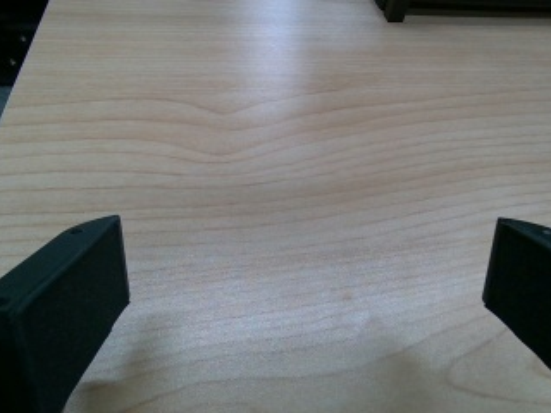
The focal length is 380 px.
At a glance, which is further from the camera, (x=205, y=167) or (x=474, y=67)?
(x=474, y=67)

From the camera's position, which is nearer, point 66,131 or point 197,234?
point 197,234

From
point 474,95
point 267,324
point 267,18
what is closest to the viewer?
point 267,324

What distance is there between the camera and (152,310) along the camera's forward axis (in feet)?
0.366

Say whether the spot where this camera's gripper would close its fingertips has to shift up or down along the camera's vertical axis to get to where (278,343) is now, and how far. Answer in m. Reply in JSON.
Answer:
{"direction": "down", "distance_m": 0.032}

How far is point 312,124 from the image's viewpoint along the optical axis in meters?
0.166

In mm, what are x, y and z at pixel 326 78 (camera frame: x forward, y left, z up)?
(188, -25, 64)

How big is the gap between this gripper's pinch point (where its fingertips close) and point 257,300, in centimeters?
2.6

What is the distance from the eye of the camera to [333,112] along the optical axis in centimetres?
17.2

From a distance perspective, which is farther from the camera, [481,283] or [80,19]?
[80,19]

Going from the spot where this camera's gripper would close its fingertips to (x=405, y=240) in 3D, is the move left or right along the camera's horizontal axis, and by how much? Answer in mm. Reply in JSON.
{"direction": "right", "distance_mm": 38}

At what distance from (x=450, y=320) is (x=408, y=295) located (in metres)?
0.014

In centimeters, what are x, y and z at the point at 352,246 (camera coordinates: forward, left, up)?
(13.1, -2.7, -1.4)

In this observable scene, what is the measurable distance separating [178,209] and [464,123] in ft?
0.448

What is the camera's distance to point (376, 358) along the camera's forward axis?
0.109 m

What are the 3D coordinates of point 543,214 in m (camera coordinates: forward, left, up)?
(0.147, -0.105, -0.003)

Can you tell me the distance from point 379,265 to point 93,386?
0.304 ft

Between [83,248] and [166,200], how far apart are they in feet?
0.213

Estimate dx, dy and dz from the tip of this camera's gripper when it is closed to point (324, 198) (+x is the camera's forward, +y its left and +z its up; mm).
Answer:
(29, -11, 10)

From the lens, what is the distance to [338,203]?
0.141 m

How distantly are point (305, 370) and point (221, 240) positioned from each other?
50 mm

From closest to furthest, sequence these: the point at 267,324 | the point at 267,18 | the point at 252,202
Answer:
the point at 267,324 < the point at 252,202 < the point at 267,18

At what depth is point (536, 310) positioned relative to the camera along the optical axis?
0.255 feet

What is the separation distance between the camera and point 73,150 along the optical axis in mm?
146

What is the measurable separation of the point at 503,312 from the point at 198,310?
81mm

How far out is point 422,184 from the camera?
15.0cm

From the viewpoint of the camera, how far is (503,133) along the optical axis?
0.174m
